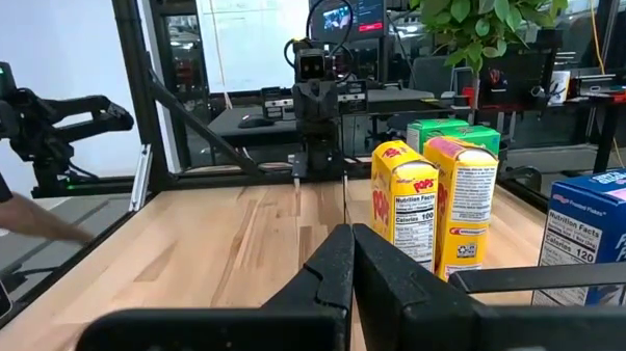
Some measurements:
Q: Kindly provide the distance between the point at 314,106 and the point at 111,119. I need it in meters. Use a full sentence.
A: The segment joining the point at 314,106 and the point at 111,119 has a length of 0.46 m.
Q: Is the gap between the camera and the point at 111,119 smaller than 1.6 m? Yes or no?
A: Yes.
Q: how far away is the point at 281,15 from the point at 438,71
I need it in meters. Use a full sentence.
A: A string stretched from the point at 438,71 to the point at 281,15 would measure 1.70 m.
